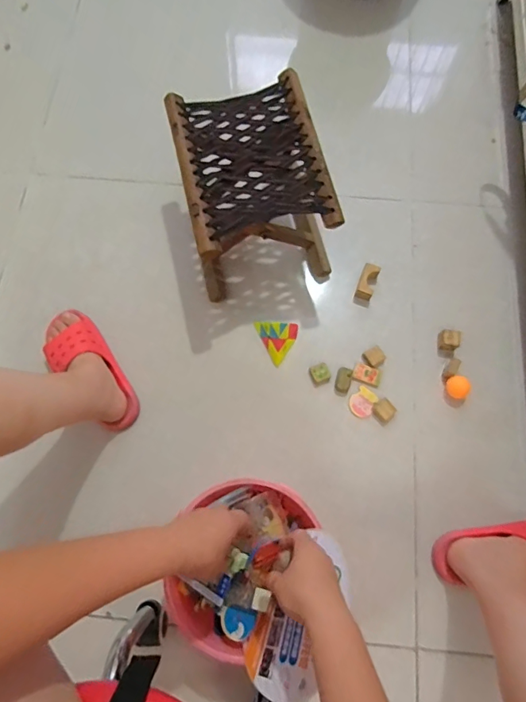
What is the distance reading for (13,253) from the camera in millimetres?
902

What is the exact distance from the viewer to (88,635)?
0.691m

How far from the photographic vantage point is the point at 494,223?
926 millimetres

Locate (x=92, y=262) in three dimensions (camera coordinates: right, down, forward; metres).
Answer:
(-0.334, -0.173, 0.877)

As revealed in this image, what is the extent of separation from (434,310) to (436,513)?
0.373 metres

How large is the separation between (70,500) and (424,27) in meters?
1.330

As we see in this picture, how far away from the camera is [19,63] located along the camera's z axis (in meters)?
1.048

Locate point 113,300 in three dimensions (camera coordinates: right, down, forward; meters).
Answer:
(-0.290, -0.097, 0.865)

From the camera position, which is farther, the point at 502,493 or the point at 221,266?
the point at 221,266

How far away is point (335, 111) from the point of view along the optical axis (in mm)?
1004

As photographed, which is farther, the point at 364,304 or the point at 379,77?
the point at 379,77

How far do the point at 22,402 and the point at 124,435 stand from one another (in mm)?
304

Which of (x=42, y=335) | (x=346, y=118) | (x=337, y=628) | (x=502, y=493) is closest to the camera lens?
(x=337, y=628)

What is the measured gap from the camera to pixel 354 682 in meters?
0.367

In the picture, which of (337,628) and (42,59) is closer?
(337,628)

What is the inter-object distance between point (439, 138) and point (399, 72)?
0.223m

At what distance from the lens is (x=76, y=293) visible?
0.859 m

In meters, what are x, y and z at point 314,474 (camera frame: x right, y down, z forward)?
(0.091, 0.217, 0.782)

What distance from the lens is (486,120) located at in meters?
1.011

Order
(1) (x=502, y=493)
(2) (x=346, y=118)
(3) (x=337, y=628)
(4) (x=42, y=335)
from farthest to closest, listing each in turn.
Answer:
(2) (x=346, y=118) > (4) (x=42, y=335) > (1) (x=502, y=493) > (3) (x=337, y=628)

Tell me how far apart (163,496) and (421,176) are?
2.739 ft

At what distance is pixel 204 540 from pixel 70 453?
0.408m

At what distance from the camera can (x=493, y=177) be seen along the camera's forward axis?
38.01 inches
